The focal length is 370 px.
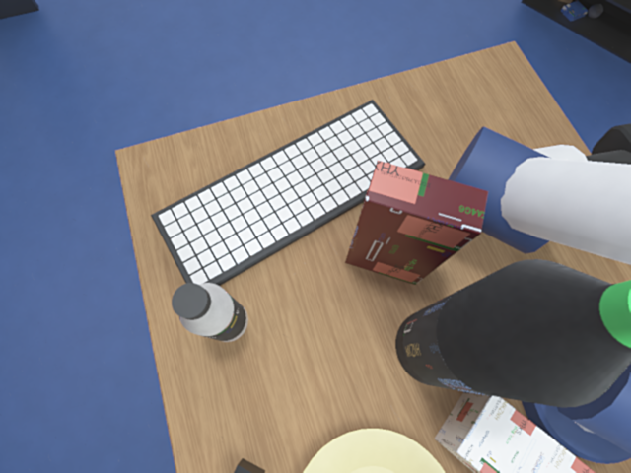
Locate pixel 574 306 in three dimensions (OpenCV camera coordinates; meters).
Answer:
(0.127, 0.034, 0.179)

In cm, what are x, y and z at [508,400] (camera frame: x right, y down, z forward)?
(22.3, 19.0, 42.4)

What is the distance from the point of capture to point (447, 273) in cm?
47.4

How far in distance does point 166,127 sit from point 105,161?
0.268 metres

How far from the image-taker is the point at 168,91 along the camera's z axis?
5.137 feet

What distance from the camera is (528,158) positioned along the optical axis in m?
0.356

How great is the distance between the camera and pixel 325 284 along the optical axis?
1.534 ft

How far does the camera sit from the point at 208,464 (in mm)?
400

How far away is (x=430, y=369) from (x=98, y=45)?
1.959m

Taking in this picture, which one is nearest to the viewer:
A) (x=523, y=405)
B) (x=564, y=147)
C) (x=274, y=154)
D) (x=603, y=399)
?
(x=603, y=399)

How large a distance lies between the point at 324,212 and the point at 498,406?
0.288 metres

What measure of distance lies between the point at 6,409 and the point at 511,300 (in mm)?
1522

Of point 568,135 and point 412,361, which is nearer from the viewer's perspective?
point 412,361

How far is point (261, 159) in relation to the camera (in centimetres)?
51.1

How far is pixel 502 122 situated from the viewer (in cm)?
55.3

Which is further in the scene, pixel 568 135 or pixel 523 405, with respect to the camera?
pixel 568 135

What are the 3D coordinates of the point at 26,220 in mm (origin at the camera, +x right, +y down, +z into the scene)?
(-1076, -60, 1363)

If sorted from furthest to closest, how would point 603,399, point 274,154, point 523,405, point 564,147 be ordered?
point 274,154 > point 523,405 > point 564,147 > point 603,399

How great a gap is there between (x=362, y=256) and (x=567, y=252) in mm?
284

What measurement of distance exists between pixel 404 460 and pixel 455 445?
0.067 metres

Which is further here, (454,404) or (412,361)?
(454,404)

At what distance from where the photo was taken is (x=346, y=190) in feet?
1.618

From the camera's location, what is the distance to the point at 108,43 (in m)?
1.649
